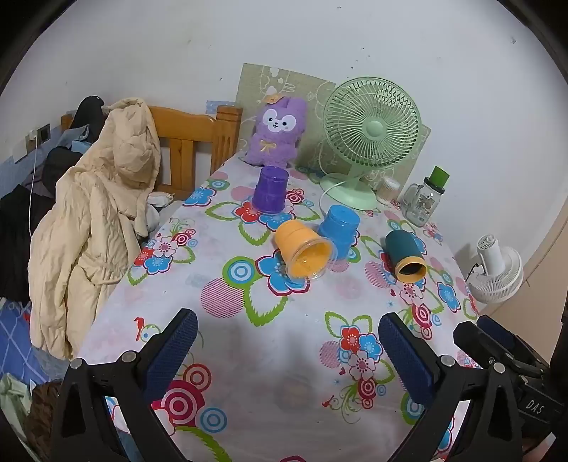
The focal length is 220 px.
the surface at [370, 82] depth from viewpoint: 32 cm.
the surface at [437, 243] to the surface at [152, 250] dist: 70 cm.
the surface at [274, 181] → the surface at [378, 220] length: 30 cm.
camera range to the surface at [437, 243]: 54 cm.
larger camera distance the surface at [378, 220] or the surface at [274, 181]: The surface at [378, 220].
dist the surface at [142, 275] to the surface at [370, 82]: 52 cm.
extra camera distance the surface at [234, 105] compared to the surface at [142, 275]: 29 cm.
the surface at [152, 250] camera distance: 29 cm.
